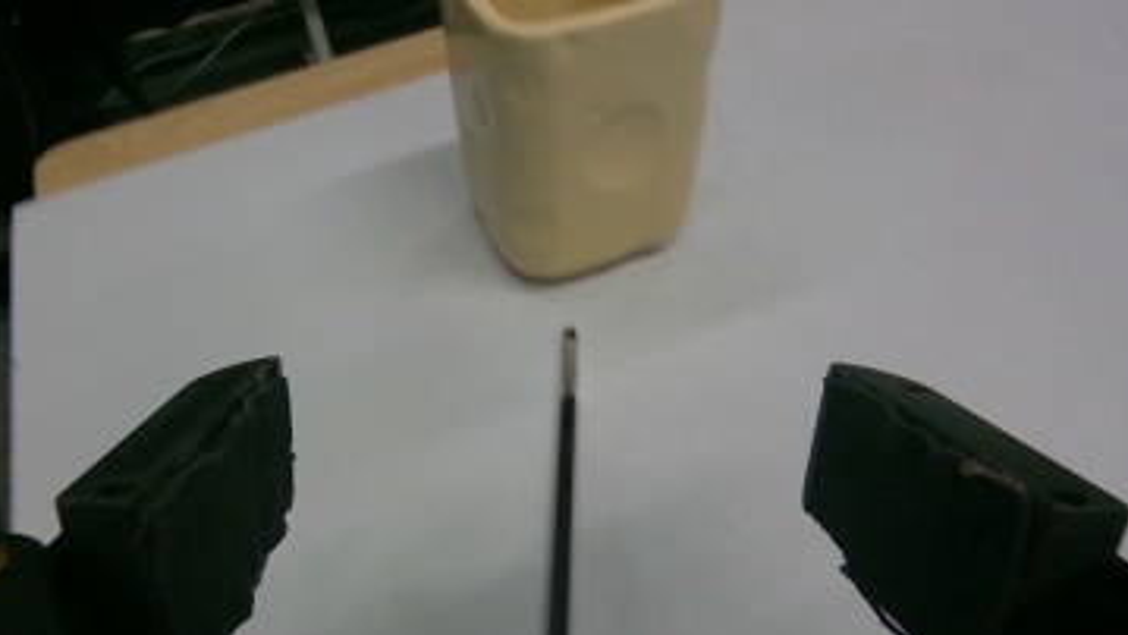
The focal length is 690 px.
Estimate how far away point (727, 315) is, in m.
0.276
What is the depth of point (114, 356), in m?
0.294
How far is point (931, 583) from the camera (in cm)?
7.5
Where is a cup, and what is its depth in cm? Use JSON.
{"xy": [582, 130], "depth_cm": 23.3}
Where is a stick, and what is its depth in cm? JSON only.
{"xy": [560, 535], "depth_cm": 22.6}
